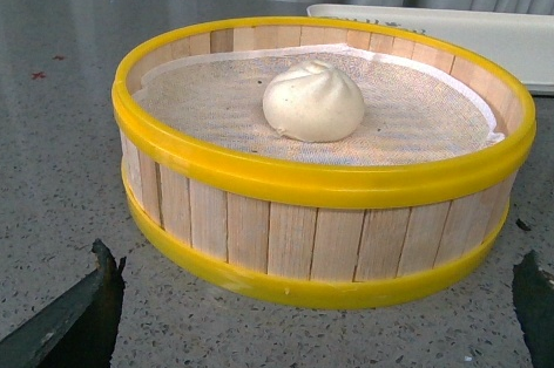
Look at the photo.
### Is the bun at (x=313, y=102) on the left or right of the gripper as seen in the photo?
From what I can see, right.

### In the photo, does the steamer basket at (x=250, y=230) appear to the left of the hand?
Yes.

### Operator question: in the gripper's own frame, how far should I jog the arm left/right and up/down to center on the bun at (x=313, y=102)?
Aligning the claw with the bun at (x=313, y=102) in the gripper's own frame takes 14 millimeters to the right and 21 millimeters down.

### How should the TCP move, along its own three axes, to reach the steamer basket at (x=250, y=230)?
It's 17 millimeters to the left, 39 millimeters down and 71 millimeters forward in the gripper's frame.

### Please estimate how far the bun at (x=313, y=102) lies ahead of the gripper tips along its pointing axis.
Still 165 millimeters.

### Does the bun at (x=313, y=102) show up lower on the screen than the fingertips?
No.

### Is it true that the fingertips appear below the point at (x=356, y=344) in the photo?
No.

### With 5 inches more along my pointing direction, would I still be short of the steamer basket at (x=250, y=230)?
No.

